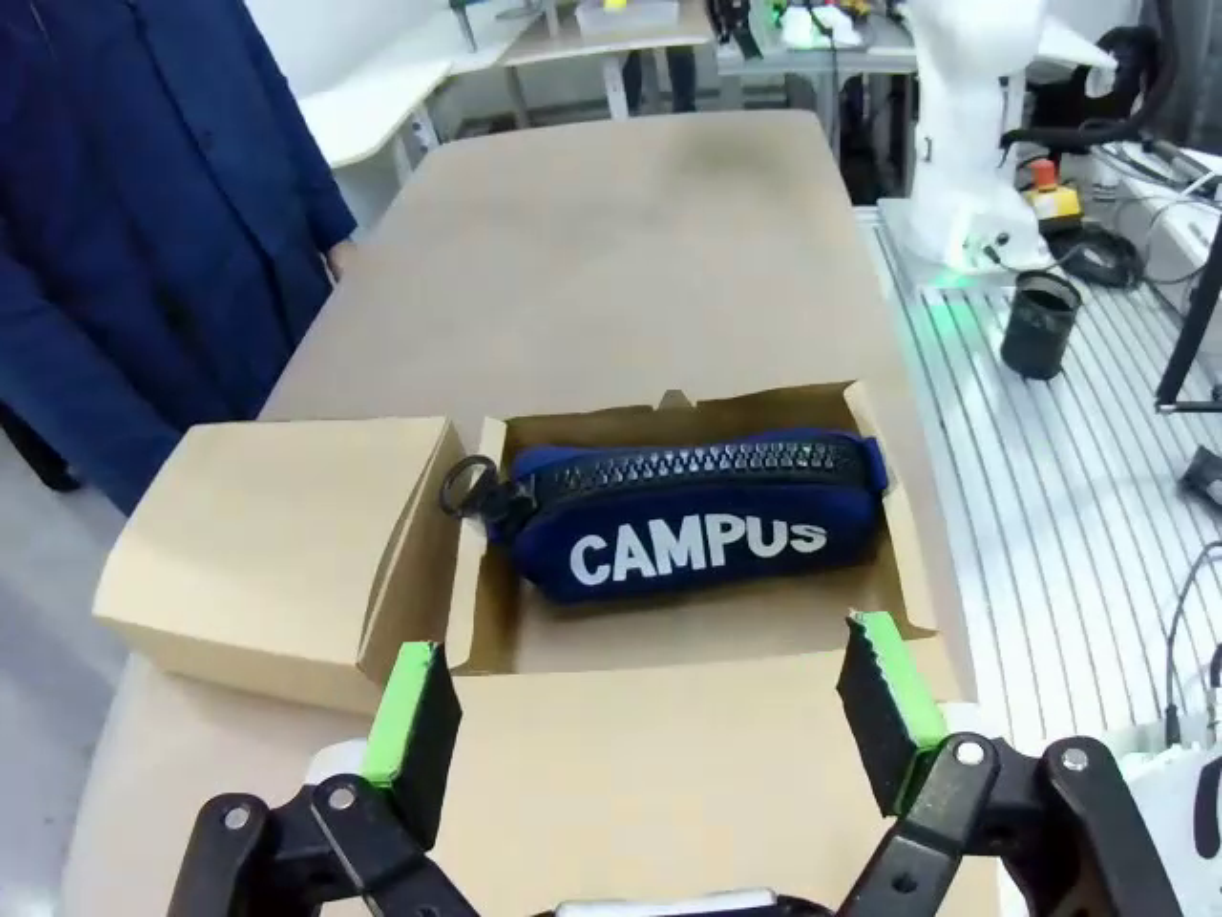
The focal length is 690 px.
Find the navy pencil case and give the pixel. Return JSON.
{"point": [697, 520]}
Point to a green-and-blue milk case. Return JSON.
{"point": null}
